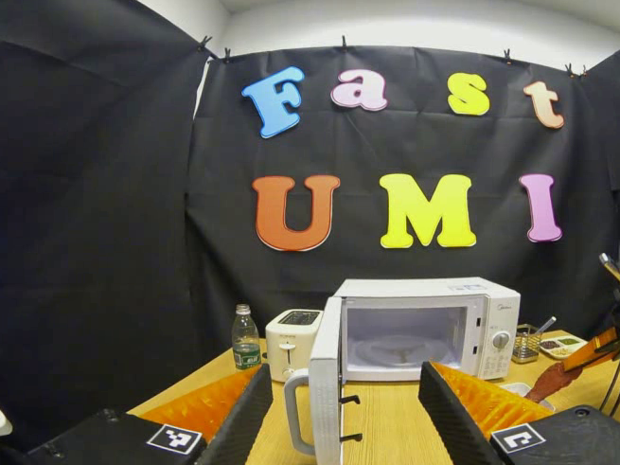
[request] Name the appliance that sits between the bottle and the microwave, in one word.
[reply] Toaster
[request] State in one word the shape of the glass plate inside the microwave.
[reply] Round
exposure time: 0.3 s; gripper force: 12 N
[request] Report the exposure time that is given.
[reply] 0.3 s
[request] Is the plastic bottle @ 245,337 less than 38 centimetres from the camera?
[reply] No.
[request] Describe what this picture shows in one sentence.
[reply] A gripper with two orange-padded fingers faces an open white microwave on a wooden table, with a toaster and a bottle beside it and colorful letters spelling "Fast UMI" on a black backdrop behind.
